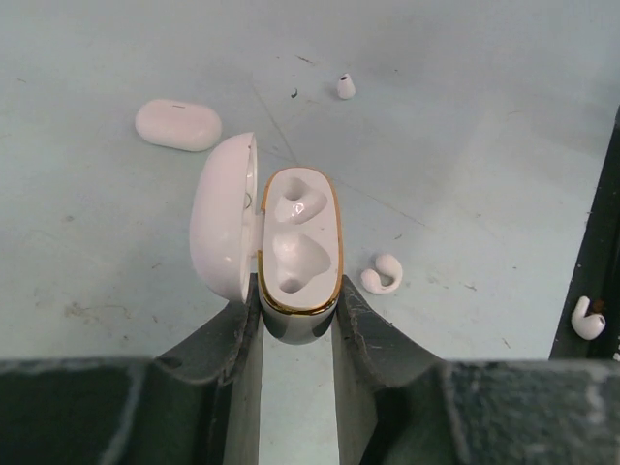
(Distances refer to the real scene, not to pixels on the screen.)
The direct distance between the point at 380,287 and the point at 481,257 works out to 3 in.
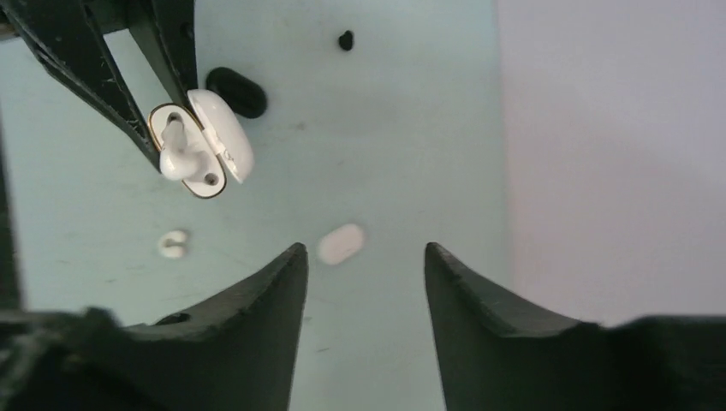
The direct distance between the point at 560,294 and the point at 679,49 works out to 16 in.
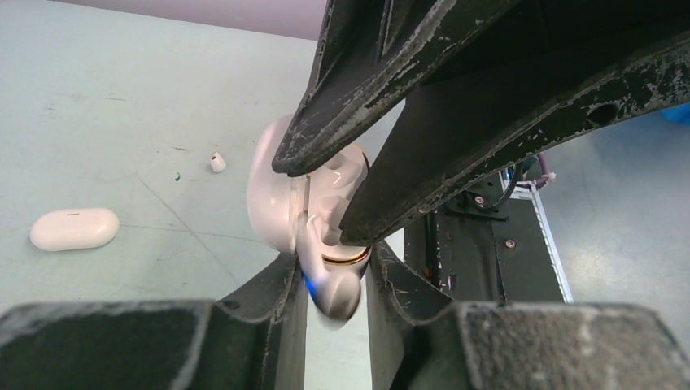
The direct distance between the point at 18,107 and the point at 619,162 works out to 31 in.
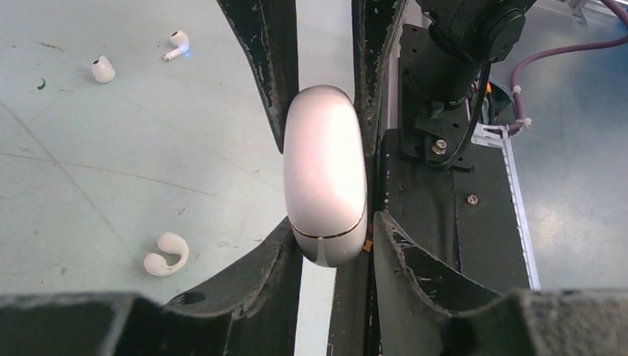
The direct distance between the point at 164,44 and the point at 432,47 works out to 10 in.
